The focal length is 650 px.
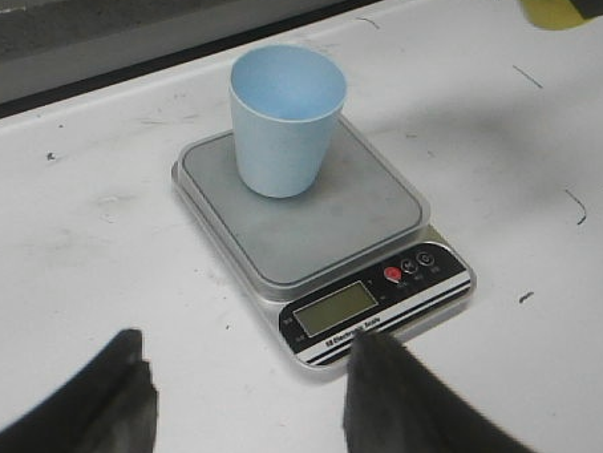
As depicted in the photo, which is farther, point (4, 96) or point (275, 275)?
point (4, 96)

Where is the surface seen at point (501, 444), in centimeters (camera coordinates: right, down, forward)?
(2.5, 2.7, 8.4)

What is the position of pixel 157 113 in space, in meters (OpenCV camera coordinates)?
(-0.124, -0.097, 0.554)

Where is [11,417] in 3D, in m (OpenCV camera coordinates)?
(-0.169, 0.111, 0.372)

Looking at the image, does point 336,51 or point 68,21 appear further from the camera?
point 336,51

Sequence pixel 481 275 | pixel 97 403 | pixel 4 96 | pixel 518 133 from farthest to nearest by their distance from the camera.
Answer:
pixel 518 133 > pixel 4 96 > pixel 481 275 > pixel 97 403

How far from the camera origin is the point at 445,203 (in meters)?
0.52

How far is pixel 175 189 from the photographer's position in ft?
1.64

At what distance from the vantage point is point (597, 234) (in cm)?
51.9

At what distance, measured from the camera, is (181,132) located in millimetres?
542

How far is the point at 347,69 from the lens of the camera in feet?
2.04

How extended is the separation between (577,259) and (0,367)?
16.07 inches

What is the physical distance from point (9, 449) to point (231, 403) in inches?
12.93

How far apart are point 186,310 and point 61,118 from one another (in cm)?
21.8

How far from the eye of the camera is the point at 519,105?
613 millimetres

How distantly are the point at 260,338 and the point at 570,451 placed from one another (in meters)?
0.20

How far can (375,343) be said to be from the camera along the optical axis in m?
0.12

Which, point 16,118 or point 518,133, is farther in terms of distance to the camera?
point 518,133

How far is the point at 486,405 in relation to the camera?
16.31 inches

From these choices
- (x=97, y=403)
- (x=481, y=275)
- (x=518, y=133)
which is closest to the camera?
(x=97, y=403)

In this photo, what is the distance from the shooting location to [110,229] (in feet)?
1.54

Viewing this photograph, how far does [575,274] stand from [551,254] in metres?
0.02

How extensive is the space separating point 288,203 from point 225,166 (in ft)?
0.18
